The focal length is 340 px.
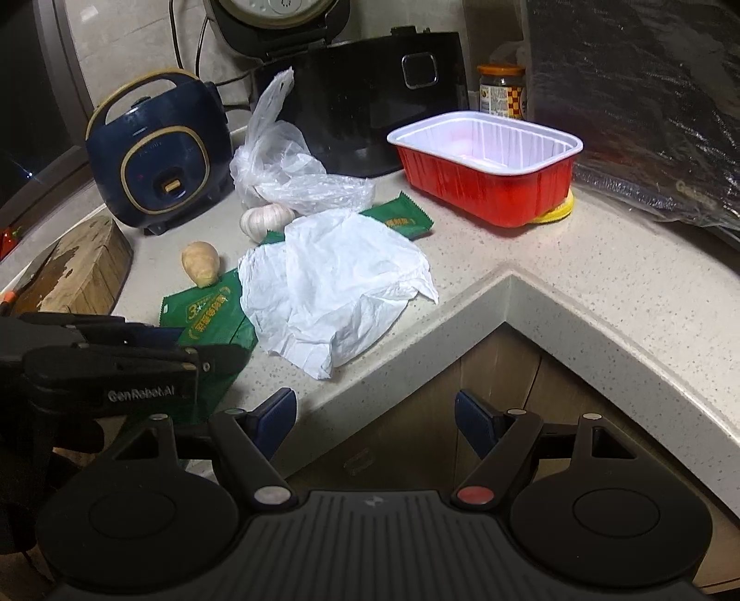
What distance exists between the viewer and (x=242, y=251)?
1.080 ft

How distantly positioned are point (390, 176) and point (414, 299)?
216mm

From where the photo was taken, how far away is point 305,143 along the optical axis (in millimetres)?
359

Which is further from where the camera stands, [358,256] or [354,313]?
[358,256]

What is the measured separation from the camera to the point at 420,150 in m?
0.274

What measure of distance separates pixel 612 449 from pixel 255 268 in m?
0.239

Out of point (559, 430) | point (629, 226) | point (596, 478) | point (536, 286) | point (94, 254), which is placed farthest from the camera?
point (94, 254)

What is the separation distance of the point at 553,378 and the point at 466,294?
0.119m

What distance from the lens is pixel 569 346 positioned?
21.8 cm

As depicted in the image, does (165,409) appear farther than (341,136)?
No

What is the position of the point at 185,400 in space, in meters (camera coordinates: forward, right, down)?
(0.153, -0.096, 0.045)

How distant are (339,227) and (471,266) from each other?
0.363 feet

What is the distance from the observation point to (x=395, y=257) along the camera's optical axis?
0.261 m

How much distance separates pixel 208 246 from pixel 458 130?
295mm

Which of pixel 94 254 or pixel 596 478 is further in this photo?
pixel 94 254

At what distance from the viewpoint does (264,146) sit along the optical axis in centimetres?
32.1

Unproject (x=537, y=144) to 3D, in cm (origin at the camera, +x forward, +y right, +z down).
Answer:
(27.7, 15.8, -16.1)

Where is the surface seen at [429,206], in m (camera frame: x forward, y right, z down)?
(0.327, 0.055, -0.104)

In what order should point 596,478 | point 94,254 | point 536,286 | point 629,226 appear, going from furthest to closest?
point 94,254, point 629,226, point 536,286, point 596,478

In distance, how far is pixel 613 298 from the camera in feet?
0.672

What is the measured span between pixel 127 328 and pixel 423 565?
0.215 metres

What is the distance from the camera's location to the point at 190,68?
1.450 feet

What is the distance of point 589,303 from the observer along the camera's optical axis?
20.6 centimetres
